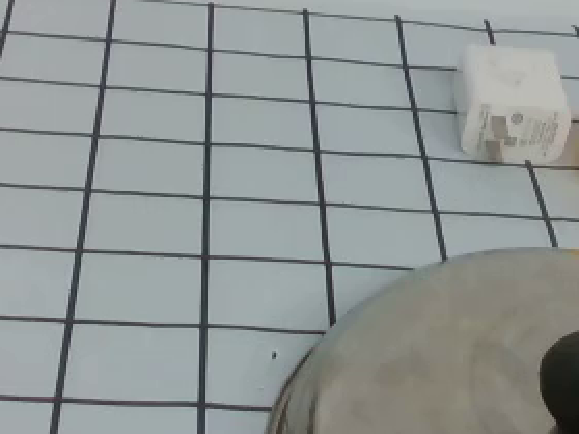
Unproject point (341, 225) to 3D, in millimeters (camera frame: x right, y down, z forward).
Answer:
(21, 3, 515)

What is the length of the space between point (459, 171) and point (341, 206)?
64 mm

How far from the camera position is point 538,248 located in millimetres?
515

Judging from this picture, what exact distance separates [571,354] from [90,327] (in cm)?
17.2

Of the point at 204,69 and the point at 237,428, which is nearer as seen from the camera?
the point at 237,428

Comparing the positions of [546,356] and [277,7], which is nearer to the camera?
[546,356]

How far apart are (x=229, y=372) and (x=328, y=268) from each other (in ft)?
0.241

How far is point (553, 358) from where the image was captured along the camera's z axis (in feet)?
1.263

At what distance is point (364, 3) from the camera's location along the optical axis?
0.676 meters

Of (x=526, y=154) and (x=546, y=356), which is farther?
(x=526, y=154)

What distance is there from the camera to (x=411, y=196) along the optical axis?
1.766ft

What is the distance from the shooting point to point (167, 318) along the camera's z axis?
0.457 meters

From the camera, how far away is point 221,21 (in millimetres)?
643

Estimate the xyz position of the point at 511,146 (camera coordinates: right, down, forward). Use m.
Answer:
(0.100, -0.032, 0.565)

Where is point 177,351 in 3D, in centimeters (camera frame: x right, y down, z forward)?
(-4.0, 4.8, 44.3)

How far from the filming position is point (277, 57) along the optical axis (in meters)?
0.620

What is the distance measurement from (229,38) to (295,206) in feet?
0.461

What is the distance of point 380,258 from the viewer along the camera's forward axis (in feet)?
1.639

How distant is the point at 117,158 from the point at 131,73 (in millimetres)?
71

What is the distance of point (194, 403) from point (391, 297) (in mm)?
84

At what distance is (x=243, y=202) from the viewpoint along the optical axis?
0.521 meters
